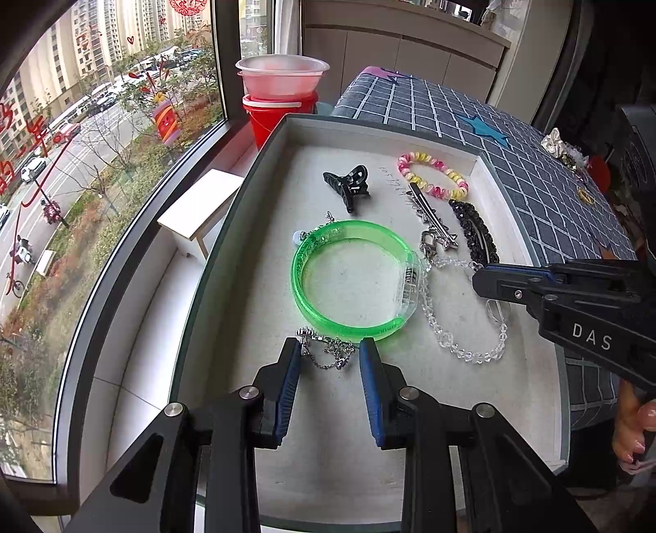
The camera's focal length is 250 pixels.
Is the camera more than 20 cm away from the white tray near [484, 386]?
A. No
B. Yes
A.
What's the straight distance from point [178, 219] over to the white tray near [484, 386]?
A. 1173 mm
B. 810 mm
B.
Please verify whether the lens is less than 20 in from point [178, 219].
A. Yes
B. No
B.
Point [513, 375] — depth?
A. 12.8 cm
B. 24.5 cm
A.
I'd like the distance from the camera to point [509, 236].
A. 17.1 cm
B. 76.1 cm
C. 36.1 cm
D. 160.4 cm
A.
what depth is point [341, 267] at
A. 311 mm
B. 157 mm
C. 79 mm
B.
